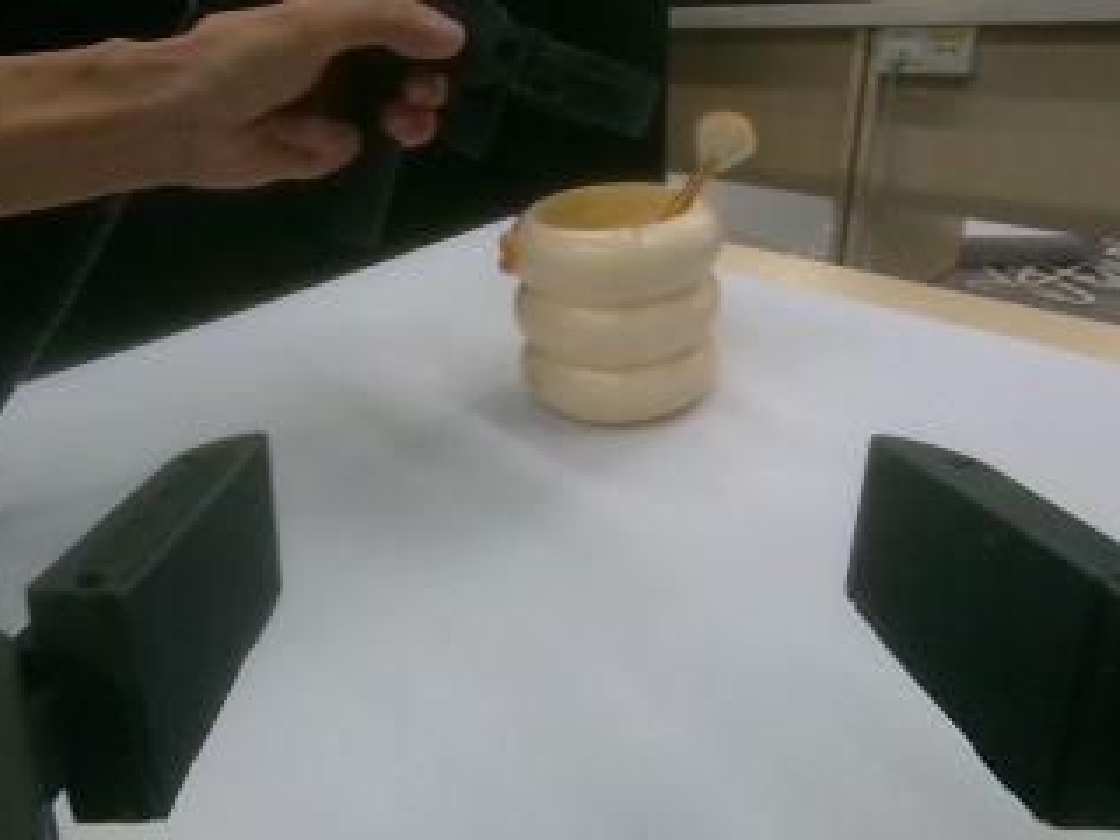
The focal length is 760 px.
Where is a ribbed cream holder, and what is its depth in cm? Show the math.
Position in the image: (621, 288)
Opposite edges: (519, 302), (719, 302)
Span in pixels = 719 - 519 = 200 px
True span ≈ 9.6 cm
Distance from the camera = focal length · true span / span in pixels = 760 · 9.6 / 200 = 36.5 cm
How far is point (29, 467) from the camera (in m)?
0.410
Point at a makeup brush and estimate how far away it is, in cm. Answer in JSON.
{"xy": [722, 131], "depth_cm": 37.3}
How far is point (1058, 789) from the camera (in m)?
0.073
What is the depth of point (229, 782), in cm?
23.6
